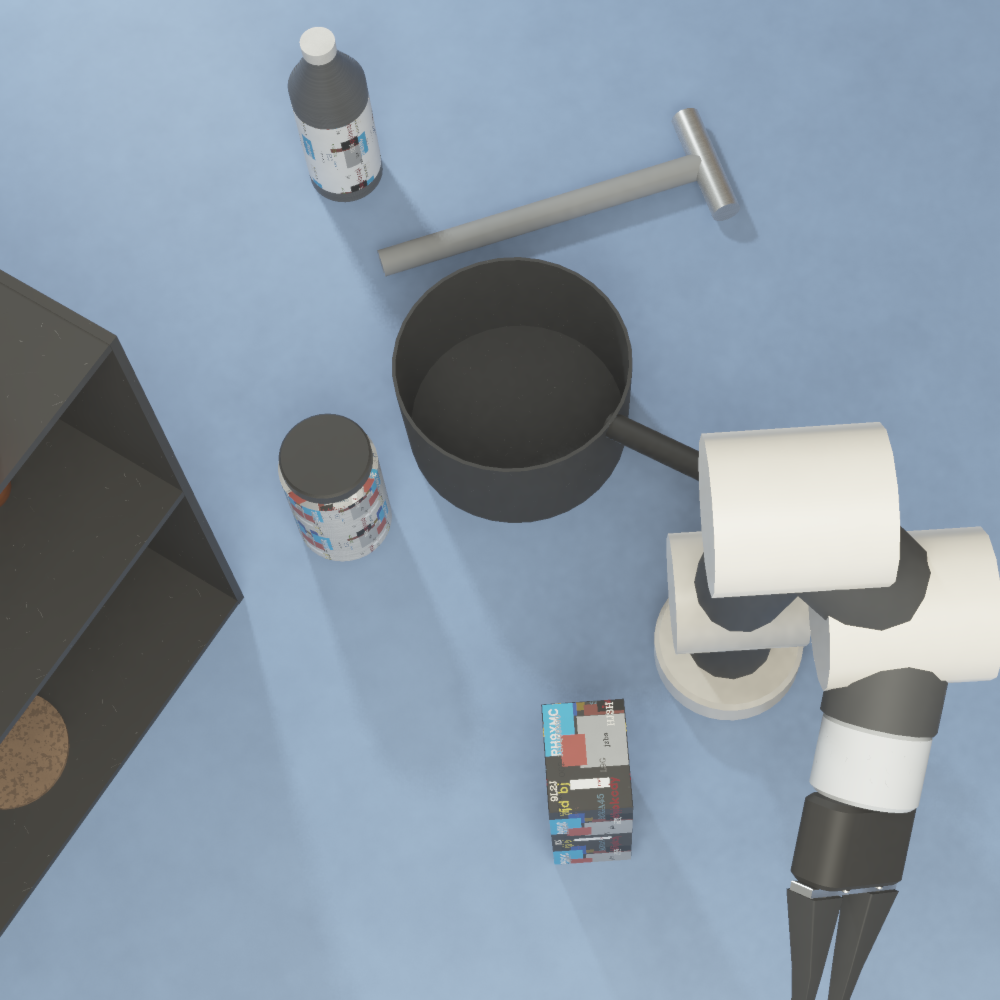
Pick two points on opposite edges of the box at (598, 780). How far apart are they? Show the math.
Physical span ~ 6.0 cm
Opposite edges: (547, 784), (630, 778)
Span in the image = sqrt((630 - 547)**2 + (784 - 778)**2) = 83 px
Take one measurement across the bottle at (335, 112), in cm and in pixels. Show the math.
Physical span ~ 6.8 cm
Opposite edges: (296, 123), (370, 104)
Span in the image = sqrt((370 - 296)**2 + (123 - 104)**2) = 76 px
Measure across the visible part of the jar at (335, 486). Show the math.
Physical span ~ 7.9 cm
Opposite edges: (288, 502), (381, 471)
Span in the image = sqrt((381 - 288)**2 + (502 - 471)**2) = 98 px
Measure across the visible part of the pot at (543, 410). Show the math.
Physical span ~ 22.2 cm
Opposite edges: (505, 258), (569, 510)
Span in the image = sqrt((569 - 505)**2 + (510 - 258)**2) = 260 px
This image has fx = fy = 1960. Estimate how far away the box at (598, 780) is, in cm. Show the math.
Depth = focal length * physical span / span in the image = 1960 * 6.0 / 83 = 141.7 cm
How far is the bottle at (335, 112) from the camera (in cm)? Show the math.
Depth = focal length * physical span / span in the image = 1960 * 6.8 / 76 = 175.4 cm
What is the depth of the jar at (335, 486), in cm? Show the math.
Depth = focal length * physical span / span in the image = 1960 * 7.9 / 98 = 158.0 cm
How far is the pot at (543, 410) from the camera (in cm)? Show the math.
Depth = focal length * physical span / span in the image = 1960 * 22.2 / 260 = 167.4 cm
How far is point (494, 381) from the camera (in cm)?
174.6
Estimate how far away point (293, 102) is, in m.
1.712
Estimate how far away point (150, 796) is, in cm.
161.6
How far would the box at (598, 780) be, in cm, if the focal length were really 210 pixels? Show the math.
Depth = focal length * physical span / span in the image = 210 * 6.0 / 83 = 15.2 cm
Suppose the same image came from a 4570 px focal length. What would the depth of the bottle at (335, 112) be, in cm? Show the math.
Depth = focal length * physical span / span in the image = 4570 * 6.8 / 76 = 408.9 cm
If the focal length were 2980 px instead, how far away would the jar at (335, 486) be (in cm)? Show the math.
Depth = focal length * physical span / span in the image = 2980 * 7.9 / 98 = 240.2 cm
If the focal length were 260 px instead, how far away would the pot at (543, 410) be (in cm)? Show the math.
Depth = focal length * physical span / span in the image = 260 * 22.2 / 260 = 22.2 cm
